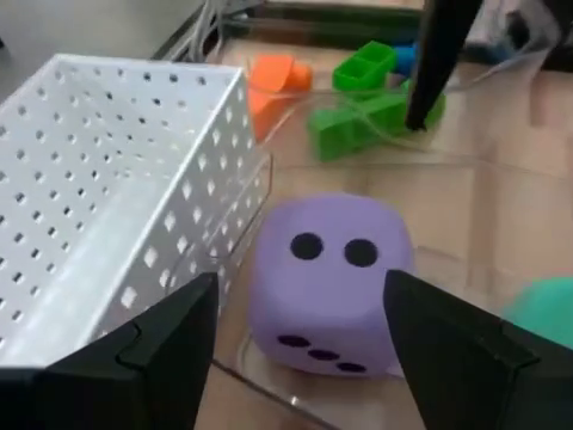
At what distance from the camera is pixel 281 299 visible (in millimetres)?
188

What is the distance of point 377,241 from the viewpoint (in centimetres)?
20.2

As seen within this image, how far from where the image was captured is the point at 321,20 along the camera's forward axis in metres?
0.489

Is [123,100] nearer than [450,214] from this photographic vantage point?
Yes

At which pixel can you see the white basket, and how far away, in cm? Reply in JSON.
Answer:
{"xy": [63, 203], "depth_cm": 28.6}

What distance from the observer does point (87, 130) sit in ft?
0.984

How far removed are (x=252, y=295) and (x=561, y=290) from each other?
0.145m

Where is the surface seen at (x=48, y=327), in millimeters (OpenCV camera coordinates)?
(-172, 82, 268)

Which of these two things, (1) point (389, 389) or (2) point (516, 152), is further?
(2) point (516, 152)

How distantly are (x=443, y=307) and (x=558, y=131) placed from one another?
36.2 cm

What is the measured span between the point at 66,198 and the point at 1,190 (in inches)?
2.08

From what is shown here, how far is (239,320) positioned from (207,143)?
0.129 metres

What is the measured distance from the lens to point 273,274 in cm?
19.6

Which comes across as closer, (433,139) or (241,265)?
(241,265)

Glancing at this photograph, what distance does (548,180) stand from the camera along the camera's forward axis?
1.067ft

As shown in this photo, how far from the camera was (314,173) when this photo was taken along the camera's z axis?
13.74 inches

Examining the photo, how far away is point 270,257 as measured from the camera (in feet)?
0.661

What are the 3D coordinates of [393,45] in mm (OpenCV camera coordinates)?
(117, -186, 431)
